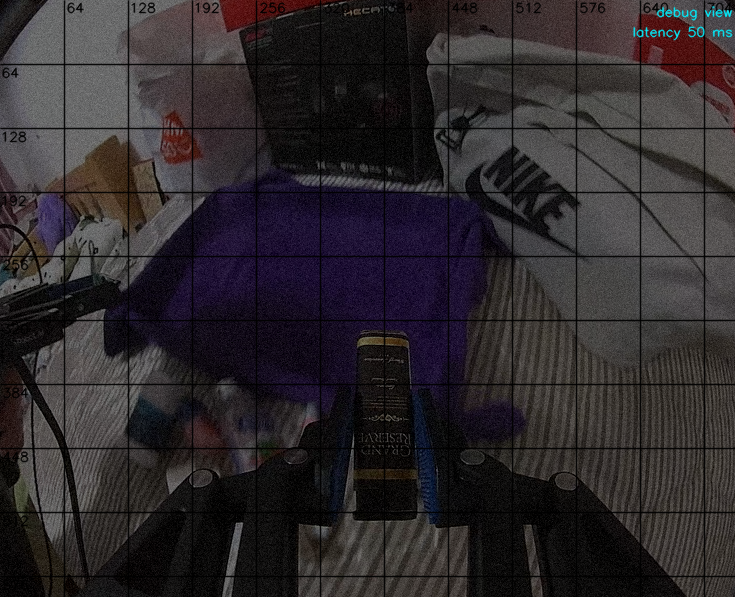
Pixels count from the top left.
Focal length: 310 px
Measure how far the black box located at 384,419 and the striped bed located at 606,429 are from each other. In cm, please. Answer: 17.9cm
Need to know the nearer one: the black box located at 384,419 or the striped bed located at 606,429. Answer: the black box
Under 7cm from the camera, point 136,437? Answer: no
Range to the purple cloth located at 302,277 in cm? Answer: 28.3cm
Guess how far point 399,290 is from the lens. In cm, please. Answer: 25.8cm
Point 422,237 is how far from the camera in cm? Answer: 28.9cm
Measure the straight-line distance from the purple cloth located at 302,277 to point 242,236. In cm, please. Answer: 11.6cm
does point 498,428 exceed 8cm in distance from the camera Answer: yes
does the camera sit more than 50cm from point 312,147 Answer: no
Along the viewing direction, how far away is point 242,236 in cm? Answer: 34.1cm
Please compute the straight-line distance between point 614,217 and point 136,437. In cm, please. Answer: 36.6cm
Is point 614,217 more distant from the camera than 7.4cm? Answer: yes
